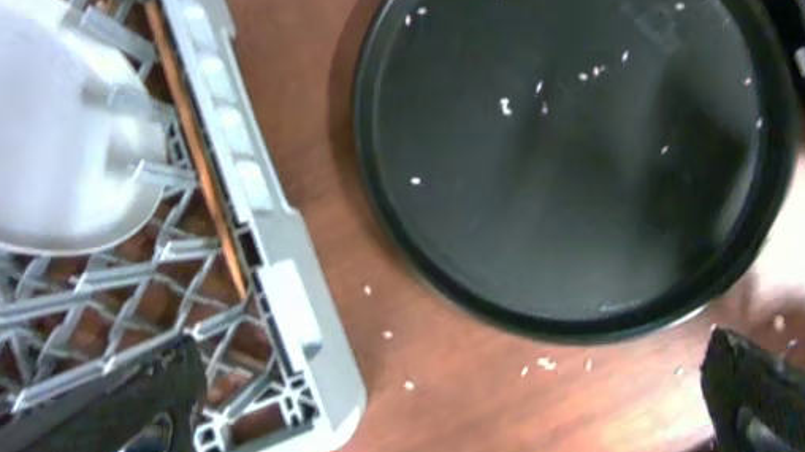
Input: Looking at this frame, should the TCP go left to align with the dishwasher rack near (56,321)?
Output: yes
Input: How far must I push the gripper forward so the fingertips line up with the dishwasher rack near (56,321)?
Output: 22.3 centimeters
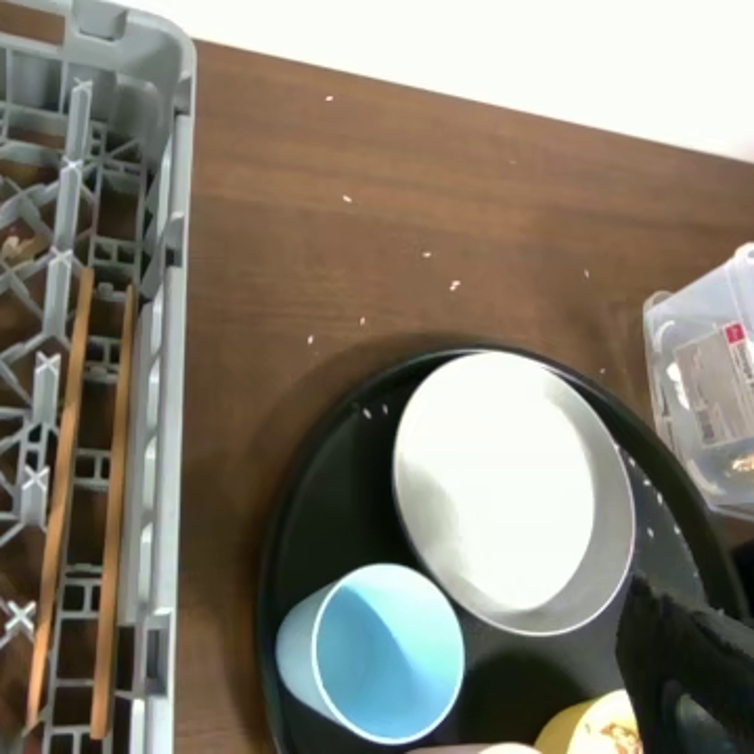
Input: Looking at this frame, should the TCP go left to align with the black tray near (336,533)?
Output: no
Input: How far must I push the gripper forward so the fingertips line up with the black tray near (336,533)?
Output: 25.9 centimeters
